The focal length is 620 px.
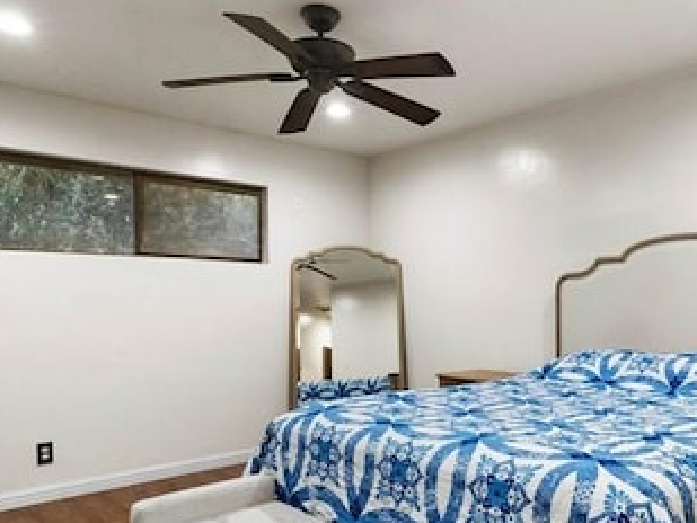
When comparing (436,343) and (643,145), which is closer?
(643,145)

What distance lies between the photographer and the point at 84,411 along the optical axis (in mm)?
4260

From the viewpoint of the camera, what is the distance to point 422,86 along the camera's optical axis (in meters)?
3.91

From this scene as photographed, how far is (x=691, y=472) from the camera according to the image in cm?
144

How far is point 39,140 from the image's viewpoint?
14.0 ft

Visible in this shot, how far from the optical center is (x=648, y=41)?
10.0 ft

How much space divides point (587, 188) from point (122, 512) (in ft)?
11.2

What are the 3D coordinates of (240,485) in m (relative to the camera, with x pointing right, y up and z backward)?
(-0.38, -0.83, -2.33)

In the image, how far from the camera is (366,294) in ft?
17.4

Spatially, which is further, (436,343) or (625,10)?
(436,343)

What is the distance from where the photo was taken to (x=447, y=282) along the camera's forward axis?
486 cm

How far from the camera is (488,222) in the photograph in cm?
453

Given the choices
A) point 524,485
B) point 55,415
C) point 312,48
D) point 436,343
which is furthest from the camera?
point 436,343

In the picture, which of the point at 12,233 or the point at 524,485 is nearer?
the point at 524,485

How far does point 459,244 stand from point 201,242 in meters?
1.92

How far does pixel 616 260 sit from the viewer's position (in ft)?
11.7

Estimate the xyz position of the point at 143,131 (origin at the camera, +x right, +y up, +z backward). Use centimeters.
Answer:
(-134, 86, -462)

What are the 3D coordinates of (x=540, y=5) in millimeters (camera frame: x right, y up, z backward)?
(881, 1148, -2776)

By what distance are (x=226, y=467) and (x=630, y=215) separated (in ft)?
11.1

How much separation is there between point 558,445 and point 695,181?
227 cm

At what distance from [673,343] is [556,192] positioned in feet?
4.28

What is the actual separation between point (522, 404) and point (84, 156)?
10.7ft

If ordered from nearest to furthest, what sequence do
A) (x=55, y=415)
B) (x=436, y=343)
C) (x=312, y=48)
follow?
(x=312, y=48)
(x=55, y=415)
(x=436, y=343)
